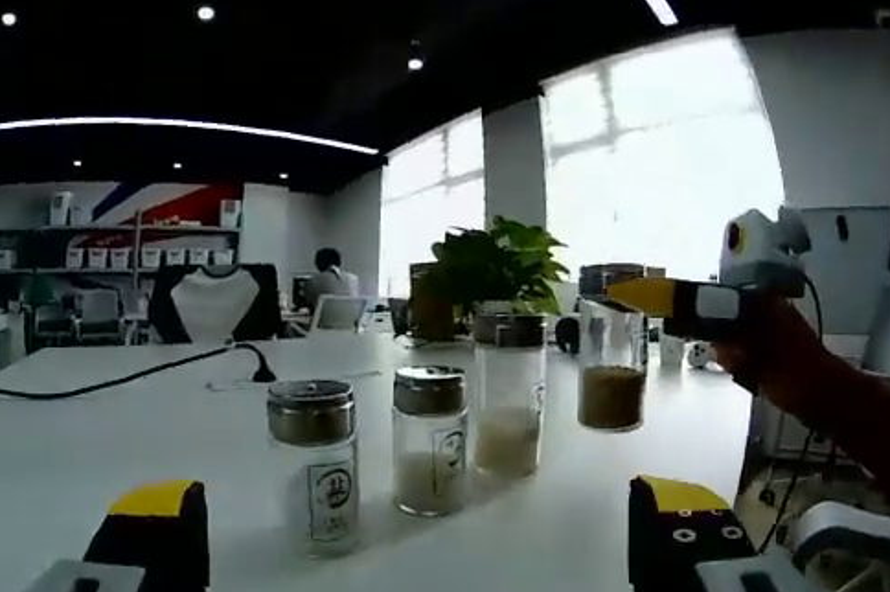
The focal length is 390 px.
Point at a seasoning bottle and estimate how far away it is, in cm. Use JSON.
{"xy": [431, 410], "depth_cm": 21.2}
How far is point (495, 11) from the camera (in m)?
2.014
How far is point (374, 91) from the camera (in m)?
3.195
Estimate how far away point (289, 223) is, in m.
5.124
